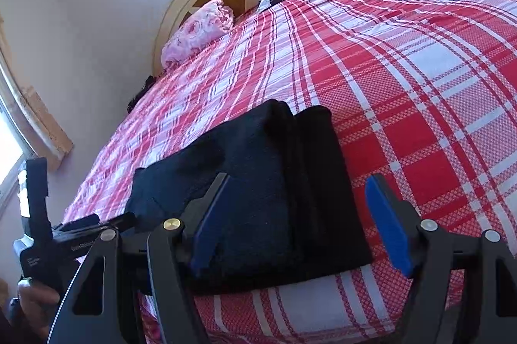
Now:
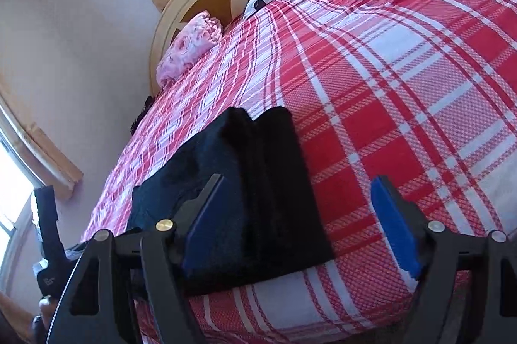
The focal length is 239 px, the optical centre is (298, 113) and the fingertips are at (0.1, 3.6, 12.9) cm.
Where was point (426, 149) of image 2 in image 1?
[462, 164]
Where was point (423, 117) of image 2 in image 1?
[461, 134]
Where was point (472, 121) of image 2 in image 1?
[502, 144]
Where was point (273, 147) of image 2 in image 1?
[314, 146]
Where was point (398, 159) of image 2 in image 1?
[438, 171]
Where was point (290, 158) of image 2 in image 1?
[332, 159]
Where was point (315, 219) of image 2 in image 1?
[356, 223]
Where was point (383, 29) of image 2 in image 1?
[422, 45]
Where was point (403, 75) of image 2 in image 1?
[444, 93]
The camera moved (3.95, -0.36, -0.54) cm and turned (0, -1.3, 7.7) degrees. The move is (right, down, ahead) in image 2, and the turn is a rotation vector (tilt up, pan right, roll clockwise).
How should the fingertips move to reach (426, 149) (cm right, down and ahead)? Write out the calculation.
Match in image 1: (462, 164)
Lens distortion: too large to triangulate
Depth ≈ 14.0 cm
Right of the camera ≈ 8.4 cm
Down from the camera ≈ 2.4 cm
Offset = (right, down, depth) − fingertips = (8.4, 2.4, 14.0) − (0.1, 3.6, 12.9) = (8.3, -1.2, 1.1) cm
Between the fingers? no
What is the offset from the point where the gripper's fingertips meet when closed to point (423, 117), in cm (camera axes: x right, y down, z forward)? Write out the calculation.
Match in image 1: (461, 134)
Lens distortion: too large to triangulate
Depth ≈ 15.2 cm
Right of the camera ≈ 8.8 cm
Down from the camera ≈ 0.3 cm
Offset = (right, down, depth) − fingertips = (8.8, 0.3, 15.2) − (0.1, 3.6, 12.9) = (8.7, -3.3, 2.3) cm
Between the fingers? no
